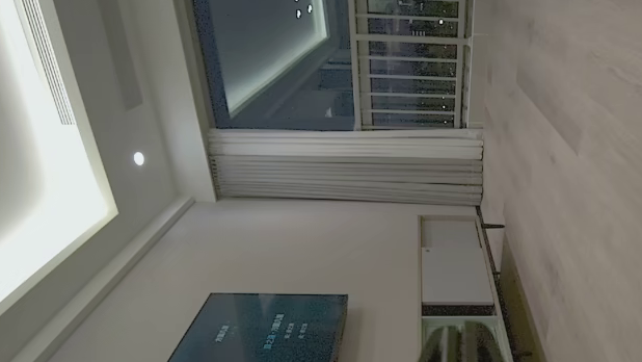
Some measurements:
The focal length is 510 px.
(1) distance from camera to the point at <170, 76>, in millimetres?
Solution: About 4389 mm.
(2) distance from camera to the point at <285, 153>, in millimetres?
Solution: About 4179 mm.
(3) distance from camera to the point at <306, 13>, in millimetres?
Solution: About 4490 mm.
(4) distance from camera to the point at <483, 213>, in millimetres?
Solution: About 3728 mm.
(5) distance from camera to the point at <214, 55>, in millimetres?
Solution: About 4798 mm.
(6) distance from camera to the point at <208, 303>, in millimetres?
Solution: About 2857 mm.
